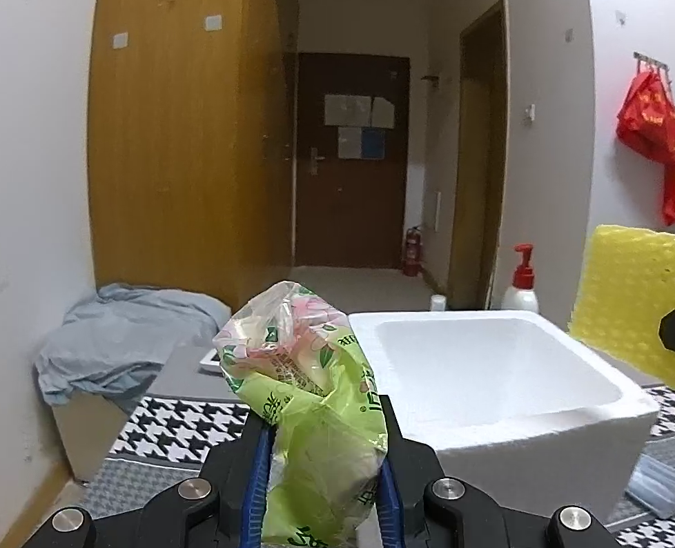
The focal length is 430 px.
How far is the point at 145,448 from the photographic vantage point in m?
0.380

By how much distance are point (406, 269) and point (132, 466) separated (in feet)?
11.948

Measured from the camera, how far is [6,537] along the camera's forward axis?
758 millimetres

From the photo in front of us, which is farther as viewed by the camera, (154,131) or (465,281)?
(465,281)

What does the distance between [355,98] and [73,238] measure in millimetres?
3041

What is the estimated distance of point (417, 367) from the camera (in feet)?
1.098

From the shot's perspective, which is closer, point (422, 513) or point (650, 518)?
point (422, 513)

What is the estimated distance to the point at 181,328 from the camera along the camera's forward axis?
1.234 m

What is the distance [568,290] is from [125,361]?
1.564 m

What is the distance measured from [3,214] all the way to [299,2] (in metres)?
3.485

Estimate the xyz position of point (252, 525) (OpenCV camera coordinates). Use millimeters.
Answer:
(-16, 50, 72)

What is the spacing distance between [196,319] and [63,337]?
0.448 meters

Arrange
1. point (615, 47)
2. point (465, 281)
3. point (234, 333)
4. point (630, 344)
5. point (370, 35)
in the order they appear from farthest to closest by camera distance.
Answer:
1. point (370, 35)
2. point (465, 281)
3. point (615, 47)
4. point (630, 344)
5. point (234, 333)

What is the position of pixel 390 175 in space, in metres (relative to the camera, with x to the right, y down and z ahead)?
(0.503, -0.922, 3.896)

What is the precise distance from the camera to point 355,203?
3953 mm

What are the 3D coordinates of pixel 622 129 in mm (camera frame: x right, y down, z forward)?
(1025, -532, 1212)

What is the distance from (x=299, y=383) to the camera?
0.104 m

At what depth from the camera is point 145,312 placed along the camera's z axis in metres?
1.315

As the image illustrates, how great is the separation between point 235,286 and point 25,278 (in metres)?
0.740

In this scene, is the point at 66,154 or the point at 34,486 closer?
the point at 34,486

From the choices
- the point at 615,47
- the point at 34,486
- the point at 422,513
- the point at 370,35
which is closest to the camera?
the point at 422,513

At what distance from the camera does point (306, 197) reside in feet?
12.881

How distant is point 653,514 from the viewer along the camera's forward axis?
27.5 centimetres
